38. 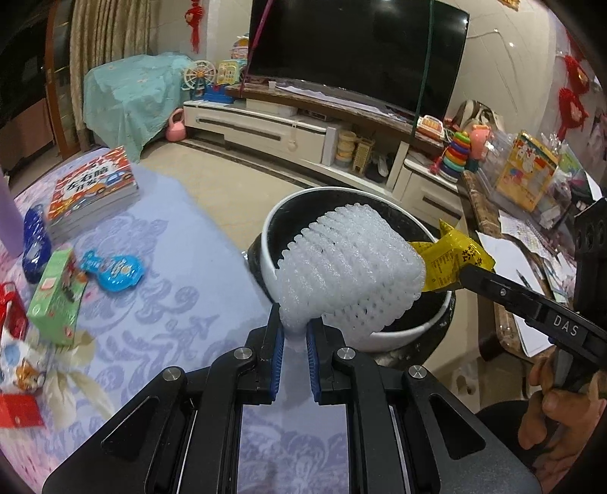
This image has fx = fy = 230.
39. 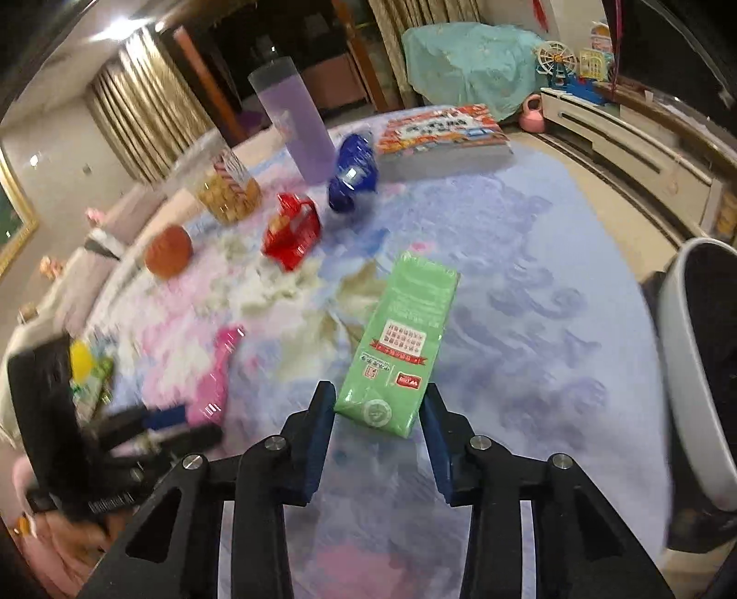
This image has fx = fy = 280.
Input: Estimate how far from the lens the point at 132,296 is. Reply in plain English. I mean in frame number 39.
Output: Close to 0.426 m.
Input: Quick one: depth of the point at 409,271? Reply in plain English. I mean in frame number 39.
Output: Approximately 0.125 m.
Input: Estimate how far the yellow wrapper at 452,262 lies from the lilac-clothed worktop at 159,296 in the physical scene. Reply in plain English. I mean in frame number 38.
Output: They're about 0.233 m apart.
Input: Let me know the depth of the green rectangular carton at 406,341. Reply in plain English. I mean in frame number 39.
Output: The depth is 0.113 m.
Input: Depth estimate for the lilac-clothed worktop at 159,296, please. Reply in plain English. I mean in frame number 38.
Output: Its depth is about 0.179 m.
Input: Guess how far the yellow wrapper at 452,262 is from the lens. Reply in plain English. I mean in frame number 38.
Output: Around 0.135 m.
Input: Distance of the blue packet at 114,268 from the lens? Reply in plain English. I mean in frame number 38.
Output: Somewhere near 0.180 m.
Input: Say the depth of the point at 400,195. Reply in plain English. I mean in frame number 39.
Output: The depth is 0.277 m.
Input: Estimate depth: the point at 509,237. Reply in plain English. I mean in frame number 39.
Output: It's about 0.189 m away.
